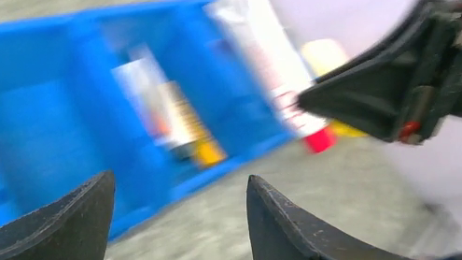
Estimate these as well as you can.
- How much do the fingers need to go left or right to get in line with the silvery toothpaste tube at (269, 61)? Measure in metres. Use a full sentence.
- The horizontal offset in the image from the tool tip to the silvery toothpaste tube at (269, 61) is 0.067 meters to the right.
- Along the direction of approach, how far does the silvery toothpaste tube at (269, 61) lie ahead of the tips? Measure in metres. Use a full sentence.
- The remaining forward travel before the fingers are even with the silvery toothpaste tube at (269, 61) is 0.169 meters.
